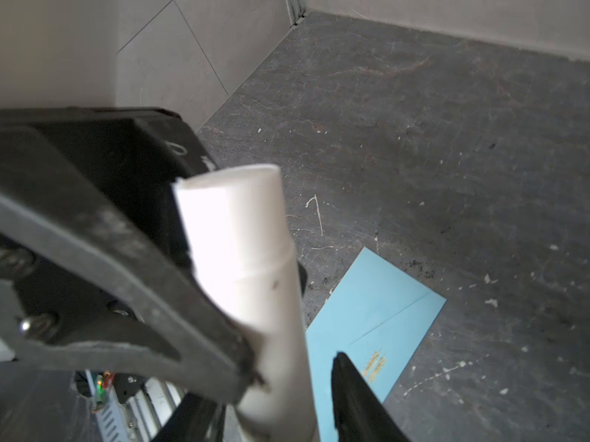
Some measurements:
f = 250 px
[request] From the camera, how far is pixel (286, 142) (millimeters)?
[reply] About 477 millimetres.
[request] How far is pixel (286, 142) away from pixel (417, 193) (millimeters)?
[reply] About 246 millimetres.
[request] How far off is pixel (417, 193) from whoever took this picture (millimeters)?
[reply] About 364 millimetres.
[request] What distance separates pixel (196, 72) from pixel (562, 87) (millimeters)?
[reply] About 666 millimetres.
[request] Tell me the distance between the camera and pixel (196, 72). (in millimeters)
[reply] About 586 millimetres.
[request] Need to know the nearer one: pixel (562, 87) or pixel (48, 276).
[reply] Pixel (48, 276).
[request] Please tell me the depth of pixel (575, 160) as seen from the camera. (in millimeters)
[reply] About 326 millimetres.
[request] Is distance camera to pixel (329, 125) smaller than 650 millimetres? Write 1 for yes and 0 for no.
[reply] 1
